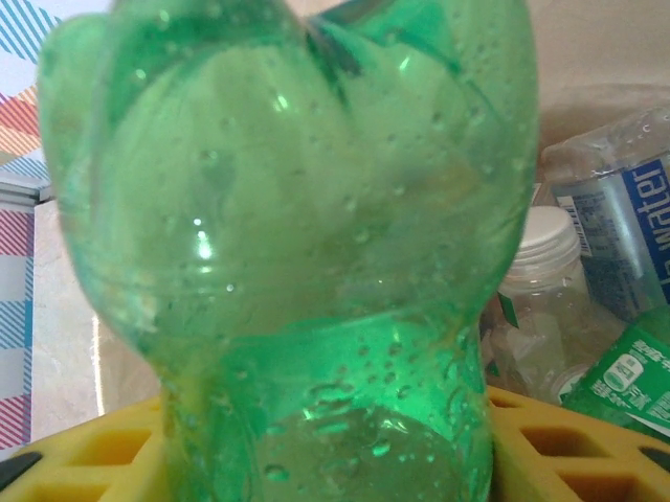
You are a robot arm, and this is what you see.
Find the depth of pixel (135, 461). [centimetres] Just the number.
6.0
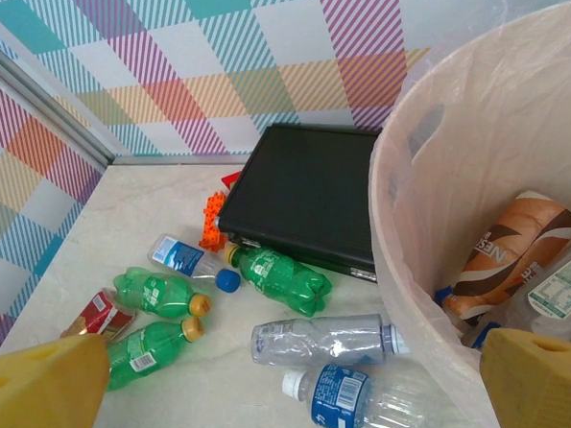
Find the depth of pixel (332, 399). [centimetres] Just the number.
37.4
